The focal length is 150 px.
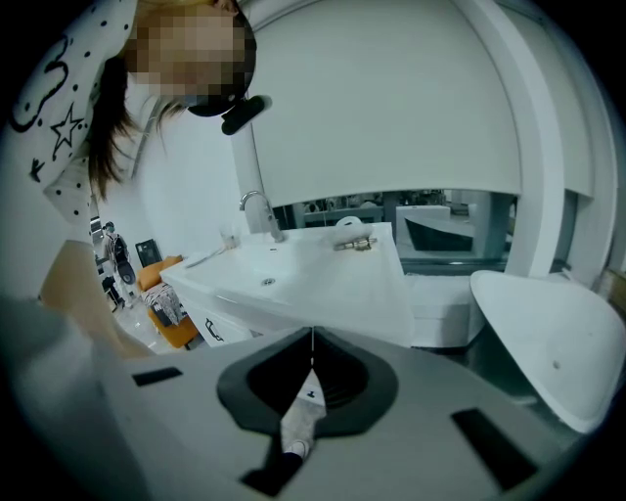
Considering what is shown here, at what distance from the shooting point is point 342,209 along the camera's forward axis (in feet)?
4.490

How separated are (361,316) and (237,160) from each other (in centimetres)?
97.6

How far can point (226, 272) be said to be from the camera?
636mm

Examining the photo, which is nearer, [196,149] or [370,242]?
[370,242]

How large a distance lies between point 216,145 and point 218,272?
78.5 centimetres

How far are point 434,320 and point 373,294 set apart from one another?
2.263ft

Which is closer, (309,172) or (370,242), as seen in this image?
(370,242)

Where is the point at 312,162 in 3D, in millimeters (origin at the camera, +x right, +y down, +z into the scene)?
(-20, -484, 735)

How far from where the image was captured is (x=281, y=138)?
2.402 ft

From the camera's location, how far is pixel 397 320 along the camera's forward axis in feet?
0.557

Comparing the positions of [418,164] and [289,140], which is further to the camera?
[289,140]

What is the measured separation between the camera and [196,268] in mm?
613

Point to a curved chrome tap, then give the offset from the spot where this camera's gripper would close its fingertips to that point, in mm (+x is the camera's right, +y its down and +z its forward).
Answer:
(276,233), offset (-173, -135, 546)

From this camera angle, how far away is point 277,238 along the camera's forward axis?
0.680 metres

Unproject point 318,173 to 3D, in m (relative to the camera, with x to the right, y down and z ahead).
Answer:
(0.012, -0.424, 0.748)

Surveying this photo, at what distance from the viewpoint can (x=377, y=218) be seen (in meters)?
1.245

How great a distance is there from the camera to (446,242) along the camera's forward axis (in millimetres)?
1035

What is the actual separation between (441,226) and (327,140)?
1.230m
